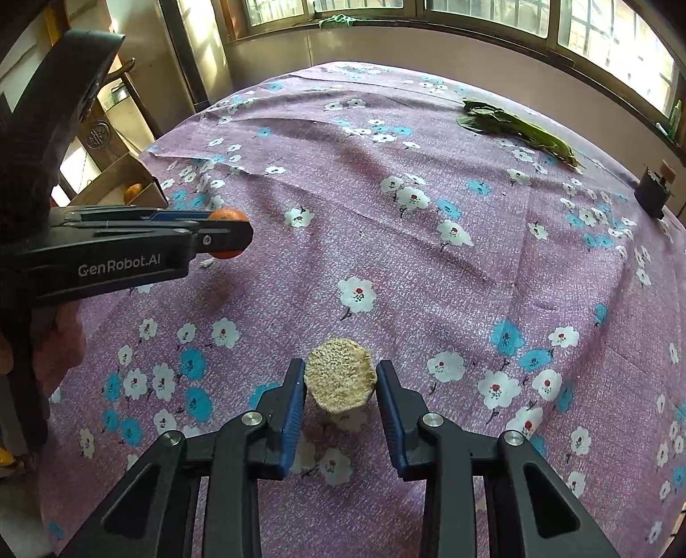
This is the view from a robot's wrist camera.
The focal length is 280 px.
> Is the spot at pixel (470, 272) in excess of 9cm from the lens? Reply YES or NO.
YES.
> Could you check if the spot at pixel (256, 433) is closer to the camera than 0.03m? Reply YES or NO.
NO.
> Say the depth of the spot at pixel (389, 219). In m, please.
It's roughly 0.199m from the lens.
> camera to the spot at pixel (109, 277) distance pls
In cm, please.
The spot at pixel (109, 277) sits about 6.3cm away.
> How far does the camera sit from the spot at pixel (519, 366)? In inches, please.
It's roughly 5.0in from the lens.
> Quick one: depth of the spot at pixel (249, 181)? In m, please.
0.249m.
